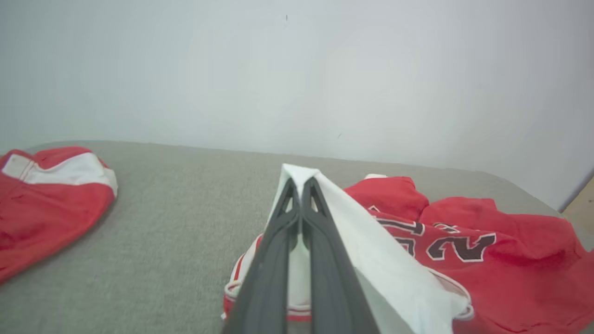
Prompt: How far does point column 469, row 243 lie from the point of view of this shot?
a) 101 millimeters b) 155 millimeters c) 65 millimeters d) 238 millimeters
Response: d)

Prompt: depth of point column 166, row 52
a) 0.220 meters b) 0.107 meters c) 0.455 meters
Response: c)

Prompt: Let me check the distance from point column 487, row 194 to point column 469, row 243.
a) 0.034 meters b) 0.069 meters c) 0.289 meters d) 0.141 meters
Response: c)

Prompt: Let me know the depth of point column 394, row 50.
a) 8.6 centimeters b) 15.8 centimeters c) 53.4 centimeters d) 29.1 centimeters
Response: c)

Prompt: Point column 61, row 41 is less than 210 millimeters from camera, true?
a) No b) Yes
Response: a)

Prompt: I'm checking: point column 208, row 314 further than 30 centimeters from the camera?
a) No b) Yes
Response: a)

